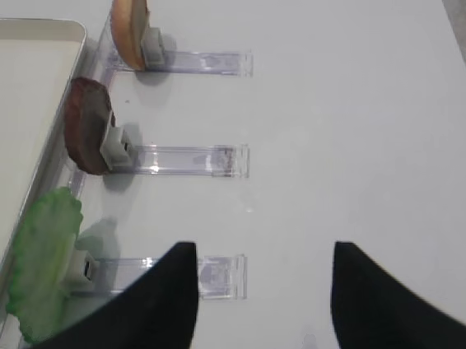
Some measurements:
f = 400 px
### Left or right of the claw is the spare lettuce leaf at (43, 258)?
Left.

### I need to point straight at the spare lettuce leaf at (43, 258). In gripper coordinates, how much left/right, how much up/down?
Left: 15.5 centimeters; down: 8.5 centimeters.

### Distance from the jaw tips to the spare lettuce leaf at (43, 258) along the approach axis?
14.1 centimeters.

